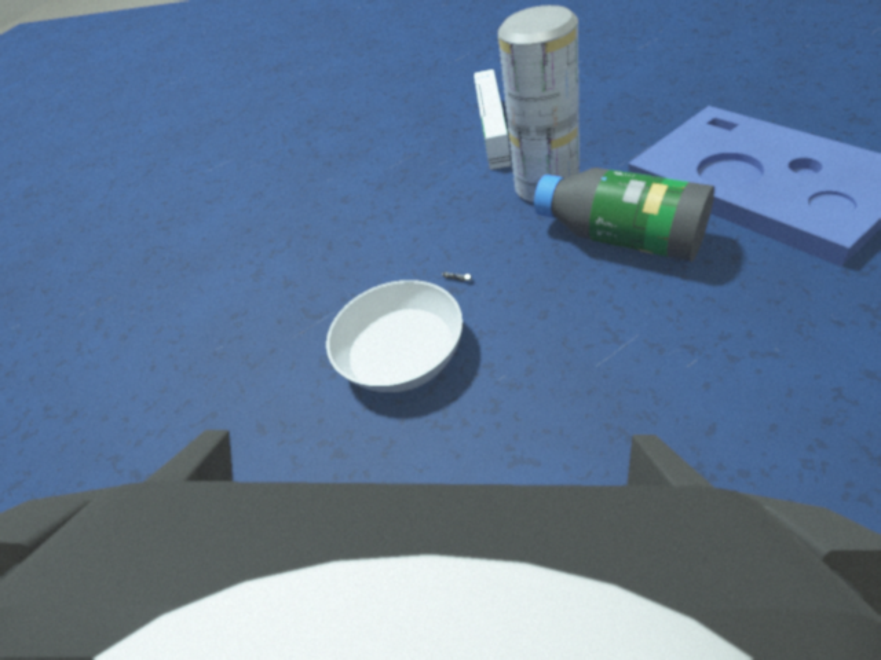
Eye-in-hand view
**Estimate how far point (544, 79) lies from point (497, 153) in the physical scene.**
About 11.9 centimetres

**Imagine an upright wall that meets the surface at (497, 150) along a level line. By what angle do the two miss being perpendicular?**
About 90 degrees

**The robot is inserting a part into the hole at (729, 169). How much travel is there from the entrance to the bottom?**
About 0.7 centimetres

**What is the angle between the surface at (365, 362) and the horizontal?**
About 0 degrees

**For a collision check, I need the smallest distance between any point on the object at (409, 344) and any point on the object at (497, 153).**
About 17.1 centimetres

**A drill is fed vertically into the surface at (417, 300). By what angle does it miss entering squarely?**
About 61 degrees

